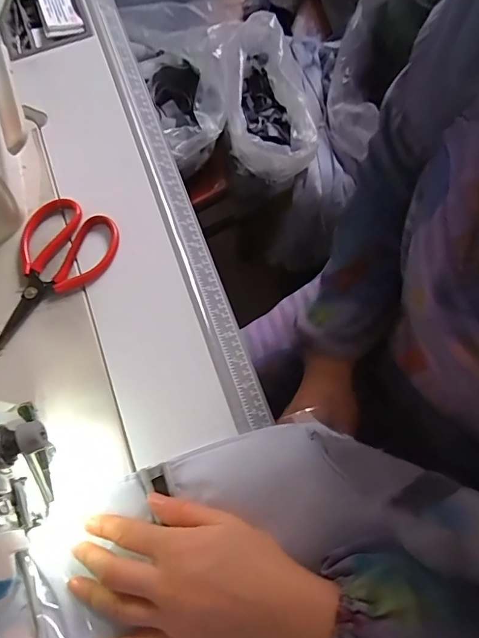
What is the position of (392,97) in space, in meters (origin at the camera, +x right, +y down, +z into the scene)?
(0.132, -0.190, 0.403)

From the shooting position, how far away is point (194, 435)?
336 mm

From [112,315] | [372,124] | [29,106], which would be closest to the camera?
[112,315]

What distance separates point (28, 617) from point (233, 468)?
0.599 feet

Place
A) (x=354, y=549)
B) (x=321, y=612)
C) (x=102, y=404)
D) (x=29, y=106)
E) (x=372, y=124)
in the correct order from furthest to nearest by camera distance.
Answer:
(x=372, y=124) > (x=29, y=106) > (x=102, y=404) > (x=354, y=549) > (x=321, y=612)

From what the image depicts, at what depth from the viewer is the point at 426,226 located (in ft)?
1.07

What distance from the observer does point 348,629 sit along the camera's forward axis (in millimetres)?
226

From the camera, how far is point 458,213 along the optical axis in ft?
0.97

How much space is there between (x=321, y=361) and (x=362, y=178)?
0.625 ft

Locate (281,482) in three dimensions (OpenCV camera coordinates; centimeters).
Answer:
(3.4, 13.4, 32.3)

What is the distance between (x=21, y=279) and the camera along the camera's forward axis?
0.39 meters

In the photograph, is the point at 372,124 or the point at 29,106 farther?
the point at 372,124

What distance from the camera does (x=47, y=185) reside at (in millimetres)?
439

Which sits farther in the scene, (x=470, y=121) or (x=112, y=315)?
(x=112, y=315)

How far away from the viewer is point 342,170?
872mm

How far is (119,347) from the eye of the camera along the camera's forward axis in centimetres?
37.2

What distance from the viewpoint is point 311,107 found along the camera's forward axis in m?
0.88

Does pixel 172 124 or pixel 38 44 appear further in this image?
pixel 172 124

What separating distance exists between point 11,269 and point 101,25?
1.052ft

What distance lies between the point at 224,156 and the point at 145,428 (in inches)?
27.84

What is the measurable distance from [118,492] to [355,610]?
19.1 centimetres

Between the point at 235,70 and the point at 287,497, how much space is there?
2.352ft

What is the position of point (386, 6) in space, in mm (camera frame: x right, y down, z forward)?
(253, -540, 831)
